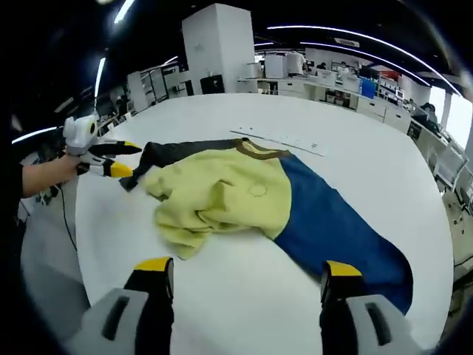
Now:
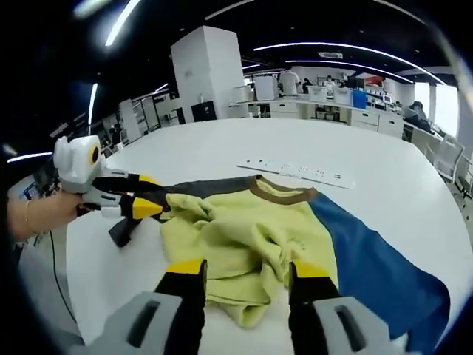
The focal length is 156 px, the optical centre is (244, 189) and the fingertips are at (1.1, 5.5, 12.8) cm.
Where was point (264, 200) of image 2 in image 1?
[244, 155]
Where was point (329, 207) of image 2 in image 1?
[296, 164]
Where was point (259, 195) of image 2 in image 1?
[241, 152]
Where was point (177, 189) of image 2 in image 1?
[180, 146]
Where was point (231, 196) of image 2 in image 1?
[219, 151]
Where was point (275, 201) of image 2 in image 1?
[253, 156]
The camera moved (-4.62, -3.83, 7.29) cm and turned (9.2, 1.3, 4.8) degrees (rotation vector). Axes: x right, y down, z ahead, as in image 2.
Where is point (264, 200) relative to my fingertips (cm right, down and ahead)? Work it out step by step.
In image 1: (244, 155)
Lens distortion: small
Corrected for the turn = (244, 155) rotated by (-9.2, -1.3, -4.8) degrees = (239, 181)
Disparity in x = 239 - 264 = -25 px
Pixels from centre = 239 - 244 = -5 px
Depth = (focal length * move right - pixels from centre * move ahead) / disparity = (156 * (-4.62) - (-5) * 7.29) / (-25) = (-720.72 - (-36.45)) / (-25) = -684.27 / (-25) = 27.4 cm
Right of the camera = (x - centre x) * depth / focal length = (264 - 244) * 27.4 / 156 = 3.5 cm
Down from the camera = (y - centre y) * depth / focal length = (200 - 189) * 27.4 / 156 = 1.9 cm
Offset = (right, down, depth) - fingertips = (3.5, 1.9, 27.4) - (1.1, 5.5, 12.8) = (2.4, -3.6, 14.6) cm
Between the fingers? no
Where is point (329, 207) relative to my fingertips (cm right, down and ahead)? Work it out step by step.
In image 1: (296, 164)
Lens distortion: too large to triangulate
Estimated depth ≈ 23.4 cm
Right of the camera ≈ 14.3 cm
Down from the camera ≈ 3.0 cm
Offset = (right, down, depth) - fingertips = (14.3, 3.0, 23.4) - (1.1, 5.5, 12.8) = (13.2, -2.5, 10.6) cm
Between the fingers? no
